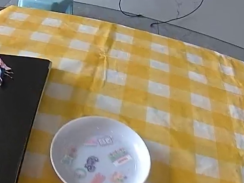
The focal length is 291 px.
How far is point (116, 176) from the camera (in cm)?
27.2
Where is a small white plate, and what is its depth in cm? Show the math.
Pixel: (101, 156)
Edges: (52, 140), (148, 175)
Apparent span = √((148 - 52)² + (175 - 140)²) = 102 px
Real span ≈ 9.7 cm
Distance = focal length · real span / apparent span = 291 · 9.7 / 102 = 27.7 cm
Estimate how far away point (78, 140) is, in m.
0.292
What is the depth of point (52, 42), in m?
0.411
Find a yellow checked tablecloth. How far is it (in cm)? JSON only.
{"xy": [215, 109], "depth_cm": 36.4}
